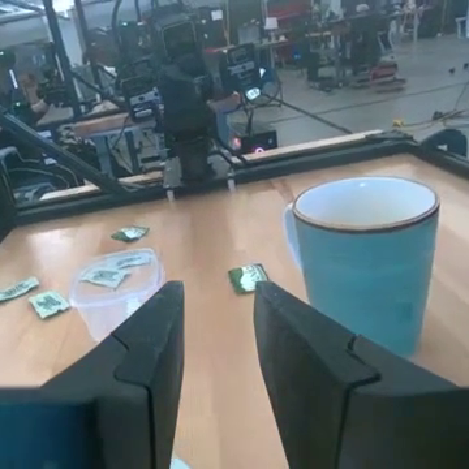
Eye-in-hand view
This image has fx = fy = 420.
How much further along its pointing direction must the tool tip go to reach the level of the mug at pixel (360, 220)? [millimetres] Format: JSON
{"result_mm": 155}
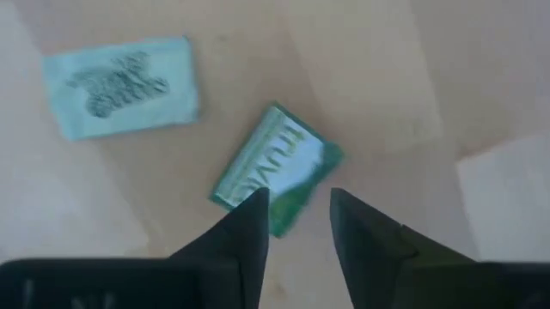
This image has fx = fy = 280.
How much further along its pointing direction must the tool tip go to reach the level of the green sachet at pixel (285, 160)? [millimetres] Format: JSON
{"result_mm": 14}
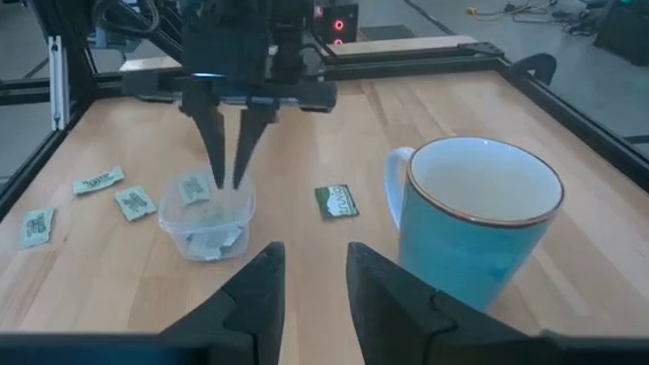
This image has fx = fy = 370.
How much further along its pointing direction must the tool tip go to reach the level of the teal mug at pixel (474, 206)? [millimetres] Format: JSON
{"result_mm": 110}
